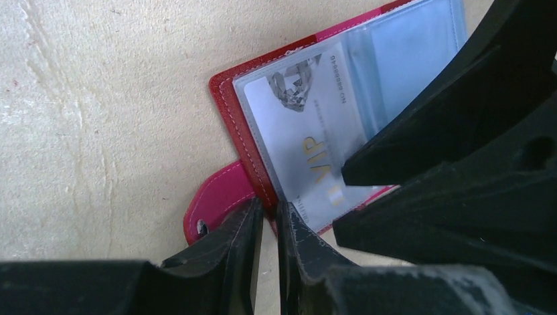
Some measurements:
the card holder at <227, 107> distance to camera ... 5.2 inches
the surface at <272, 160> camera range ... 5.5 inches
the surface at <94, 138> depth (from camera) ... 4.6 inches
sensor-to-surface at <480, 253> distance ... 3.8 inches
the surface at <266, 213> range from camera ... 6.0 inches
